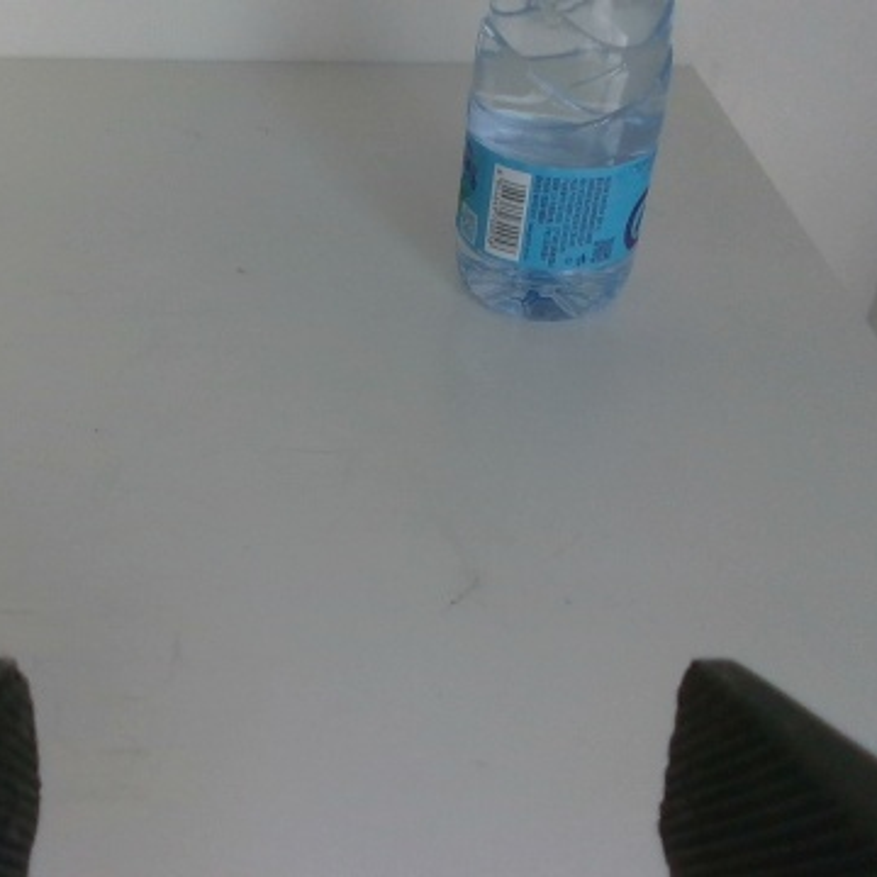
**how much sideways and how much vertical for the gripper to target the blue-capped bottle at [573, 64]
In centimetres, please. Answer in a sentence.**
Shift it 7.7 cm to the right and 6.0 cm up.

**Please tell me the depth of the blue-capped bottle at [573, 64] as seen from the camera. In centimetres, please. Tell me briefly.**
Depth: 34.1 cm.

